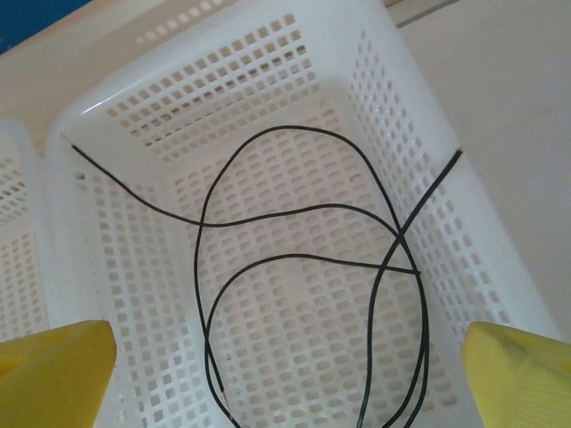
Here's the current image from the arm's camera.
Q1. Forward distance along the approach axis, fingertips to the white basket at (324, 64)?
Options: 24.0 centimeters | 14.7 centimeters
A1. 24.0 centimeters

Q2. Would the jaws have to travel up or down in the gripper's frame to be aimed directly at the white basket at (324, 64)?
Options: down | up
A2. up

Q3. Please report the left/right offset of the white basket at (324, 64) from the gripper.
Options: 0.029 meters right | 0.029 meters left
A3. 0.029 meters right

